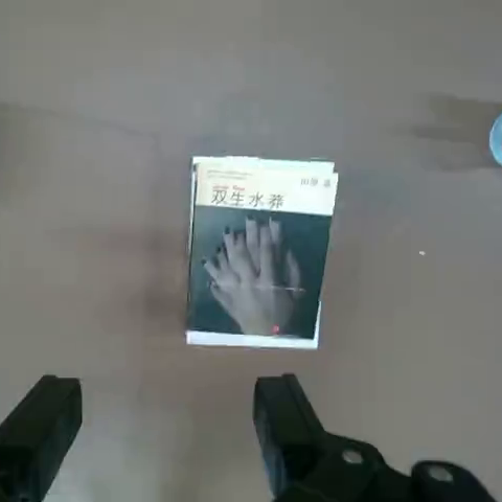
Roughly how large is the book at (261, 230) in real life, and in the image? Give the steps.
Real size ≈ 23.5 cm
Endpoints: (257, 347), (265, 159)
Size in the image = √((265 − 257)² + (347 − 159)²) = 188 px
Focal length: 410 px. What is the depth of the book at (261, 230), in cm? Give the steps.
Depth = focal length × real size ÷ size in the image = 410 × 23.5 ÷ 188 = 51.2 cm
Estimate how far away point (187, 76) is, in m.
0.507
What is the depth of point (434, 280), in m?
0.559
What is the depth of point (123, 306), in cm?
56.7
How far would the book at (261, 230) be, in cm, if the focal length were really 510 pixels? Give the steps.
Depth = focal length × real size ÷ size in the image = 510 × 23.5 ÷ 188 = 63.8 cm
